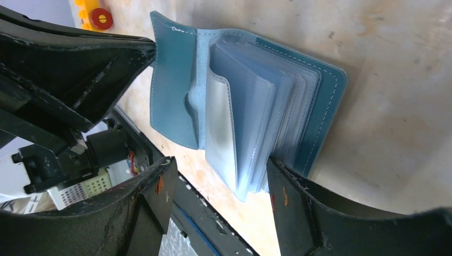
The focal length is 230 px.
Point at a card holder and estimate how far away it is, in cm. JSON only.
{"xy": [247, 95], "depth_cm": 12.2}
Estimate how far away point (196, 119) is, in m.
0.18
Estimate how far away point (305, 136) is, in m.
0.13
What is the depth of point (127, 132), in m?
0.40
